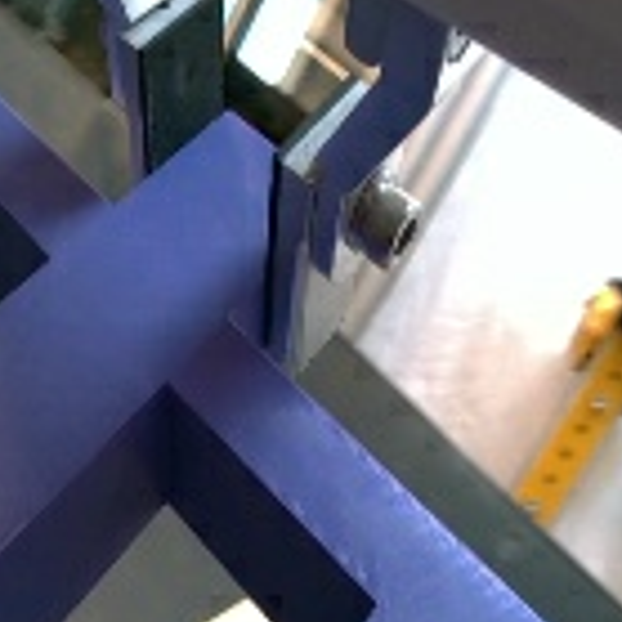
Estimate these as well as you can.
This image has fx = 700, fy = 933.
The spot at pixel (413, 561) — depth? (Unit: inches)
4.0in
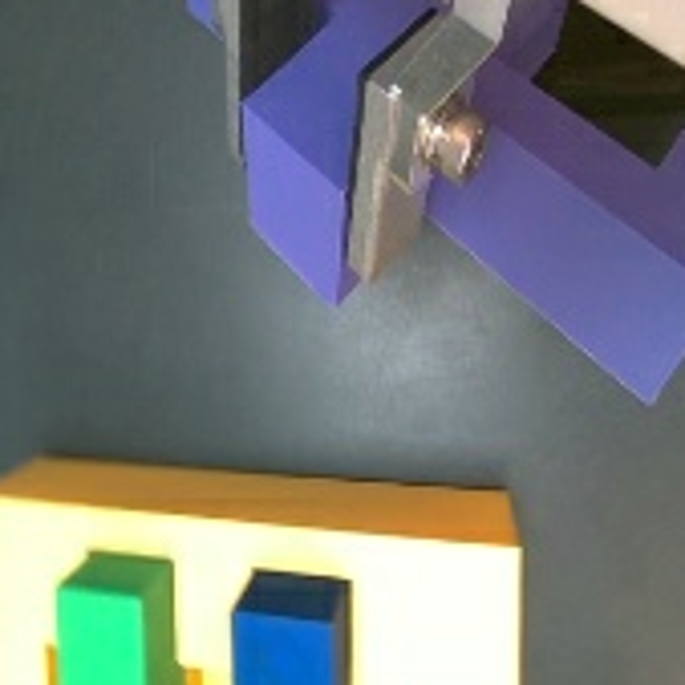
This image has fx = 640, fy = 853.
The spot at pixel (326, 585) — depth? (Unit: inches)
9.4in
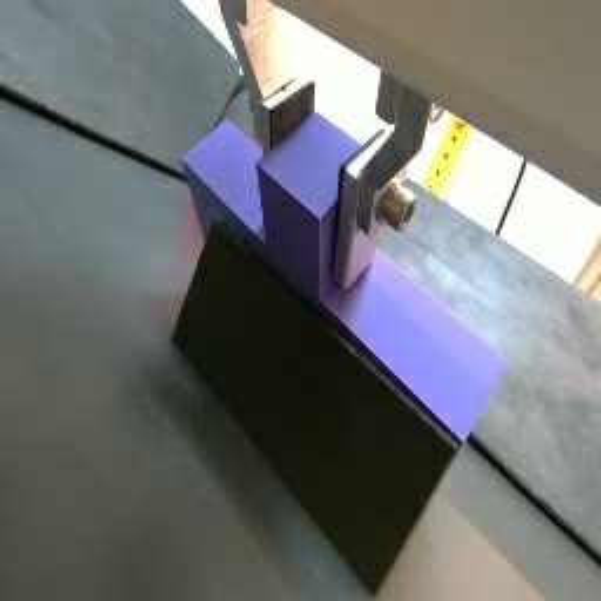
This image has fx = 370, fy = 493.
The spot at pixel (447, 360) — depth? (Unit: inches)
5.1in
